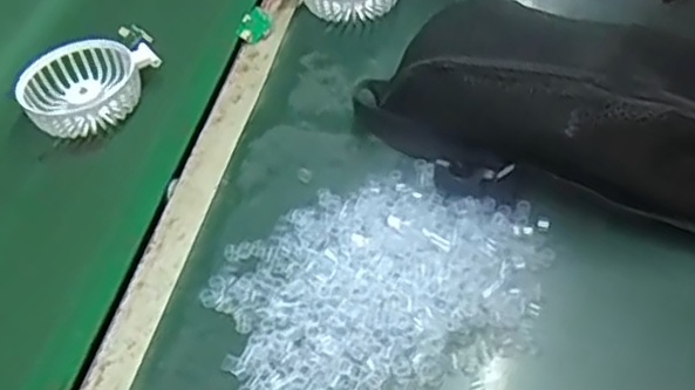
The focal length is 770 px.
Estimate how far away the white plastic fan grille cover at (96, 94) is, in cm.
59.8
